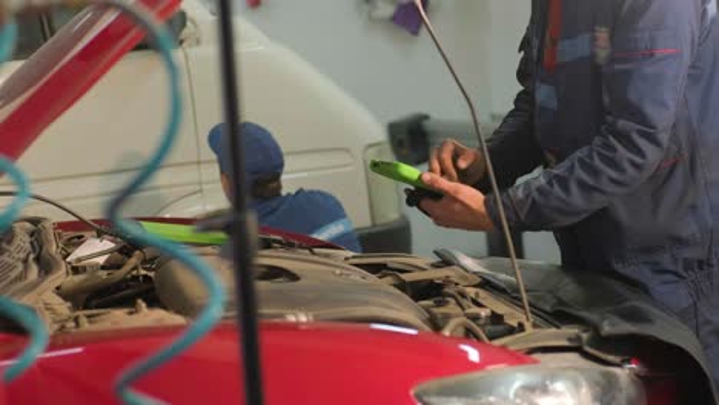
Query: which is nearer, the dusty engine part seen at (297,292) or the blue shirt seen at (309,217)
Result: dusty engine part
Query: Guess how far the point at (644,281) is from the lens. Use feet. Digits only.
Result: 11.4
Query: distance from camera to the mechanic in blue coveralls seen at (271,190) (feet)? Digits only.
Result: 15.5
Query: Distance, the blue cap seen at (254,151) to the dusty engine part seen at (297,292) (feet)? Digits only.
Result: 5.0
Query: How far is it from the blue shirt seen at (309,217) over to the mechanic in blue coveralls seen at (271,190) (feet)? Digits only.
Result: 0.5
Query: I want to know how far the blue cap seen at (254,151) is from the camera. Use feet. Digits only.
Result: 15.0
Query: Depth estimate for the point at (109,255), please. Use feet. Digits only.
Result: 11.5
Query: Depth reading at the point at (100,137) (feet)? Digits only.
Result: 15.6
